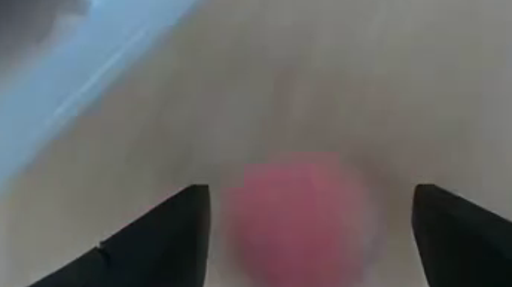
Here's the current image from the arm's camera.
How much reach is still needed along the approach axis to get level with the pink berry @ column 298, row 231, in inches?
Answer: About 0.3 inches, forward only.
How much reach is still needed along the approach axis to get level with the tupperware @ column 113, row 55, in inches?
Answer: About 0.8 inches, forward only.
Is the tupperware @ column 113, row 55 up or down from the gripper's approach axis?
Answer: Move the gripper up.
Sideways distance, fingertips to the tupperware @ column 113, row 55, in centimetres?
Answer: Close to 4.9 centimetres left.
